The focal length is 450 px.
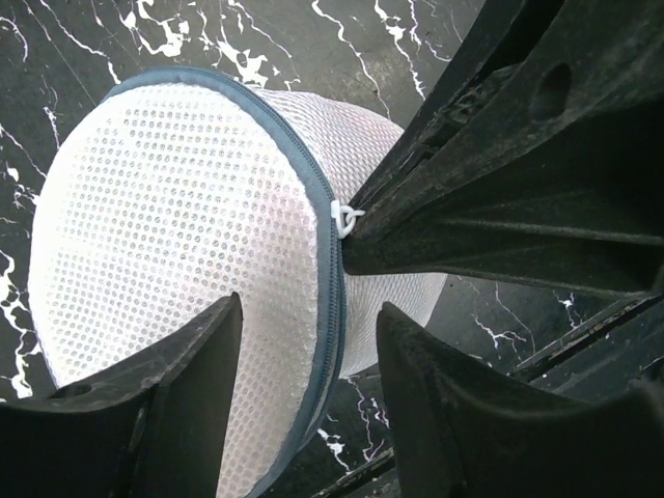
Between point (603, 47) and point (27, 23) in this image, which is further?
point (27, 23)

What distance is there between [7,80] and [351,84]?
219mm

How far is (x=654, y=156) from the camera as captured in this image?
0.089 metres

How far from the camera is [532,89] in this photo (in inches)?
3.03

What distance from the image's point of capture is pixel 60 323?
0.183 m

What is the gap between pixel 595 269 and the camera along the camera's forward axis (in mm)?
111

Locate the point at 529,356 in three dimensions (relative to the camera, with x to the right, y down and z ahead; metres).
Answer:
(0.143, 0.078, 0.328)

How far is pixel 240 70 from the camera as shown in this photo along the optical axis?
286 millimetres

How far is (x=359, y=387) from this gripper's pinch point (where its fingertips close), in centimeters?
18.9

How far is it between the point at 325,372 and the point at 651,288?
0.267 feet

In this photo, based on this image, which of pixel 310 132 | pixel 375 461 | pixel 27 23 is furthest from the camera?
pixel 375 461

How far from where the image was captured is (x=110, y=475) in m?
0.056

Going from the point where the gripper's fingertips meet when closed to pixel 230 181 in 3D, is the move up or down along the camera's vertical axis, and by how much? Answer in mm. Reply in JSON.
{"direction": "up", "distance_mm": 42}

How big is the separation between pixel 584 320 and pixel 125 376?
33.3 centimetres

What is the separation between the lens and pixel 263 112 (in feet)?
0.455

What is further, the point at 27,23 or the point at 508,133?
the point at 27,23

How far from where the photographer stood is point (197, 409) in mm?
92

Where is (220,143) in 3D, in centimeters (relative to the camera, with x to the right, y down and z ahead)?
(-3.7, -3.4, 14.6)

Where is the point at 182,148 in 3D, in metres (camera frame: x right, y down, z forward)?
(-0.052, -0.035, 0.154)

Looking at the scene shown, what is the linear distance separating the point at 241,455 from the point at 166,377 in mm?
72

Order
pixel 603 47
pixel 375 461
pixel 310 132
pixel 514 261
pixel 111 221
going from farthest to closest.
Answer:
1. pixel 375 461
2. pixel 111 221
3. pixel 310 132
4. pixel 514 261
5. pixel 603 47

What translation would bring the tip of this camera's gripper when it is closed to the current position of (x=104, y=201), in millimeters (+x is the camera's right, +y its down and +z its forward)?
(-81, -39, 23)

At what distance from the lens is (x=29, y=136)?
0.278 meters

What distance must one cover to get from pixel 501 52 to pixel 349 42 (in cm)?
22.1

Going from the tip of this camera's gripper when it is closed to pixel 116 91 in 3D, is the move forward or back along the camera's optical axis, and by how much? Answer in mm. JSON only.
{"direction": "forward", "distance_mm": 20}

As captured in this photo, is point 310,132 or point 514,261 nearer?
point 514,261

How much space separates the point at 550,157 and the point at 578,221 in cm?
1.6
